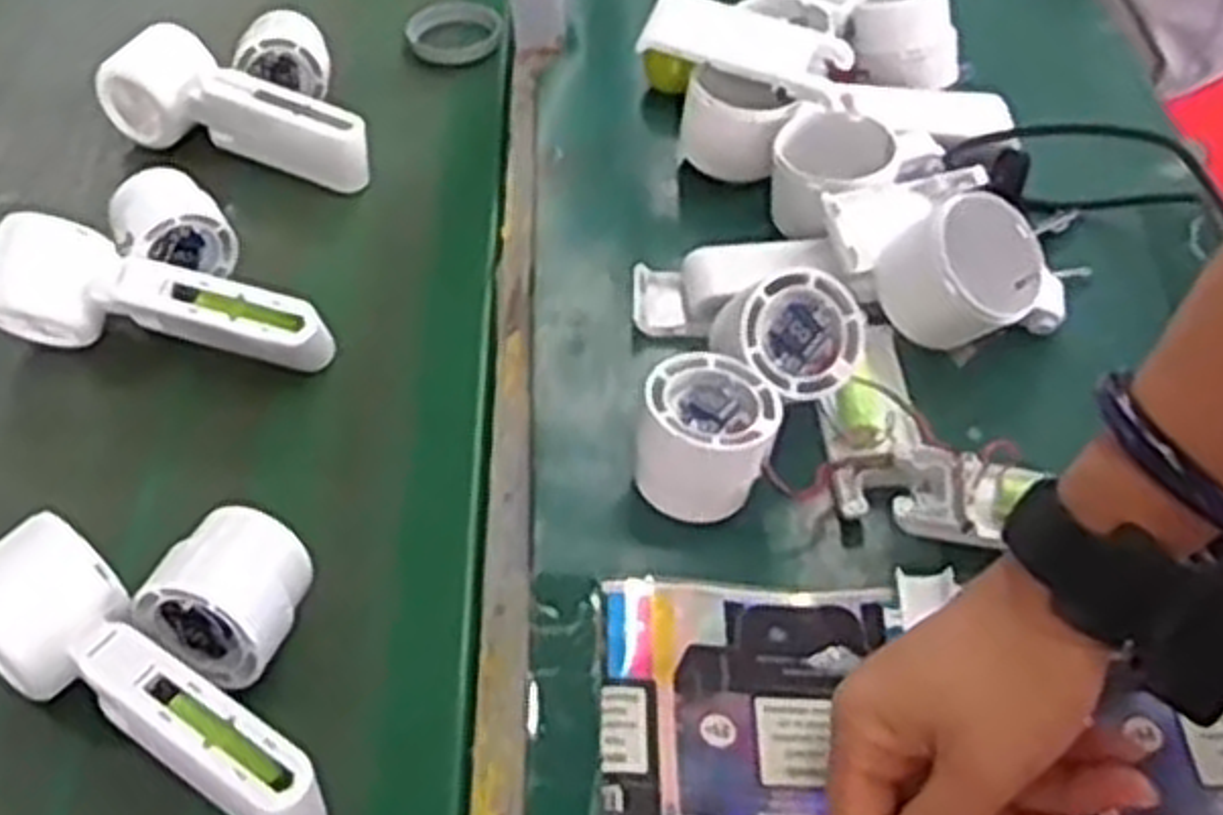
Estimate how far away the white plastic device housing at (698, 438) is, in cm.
53.7
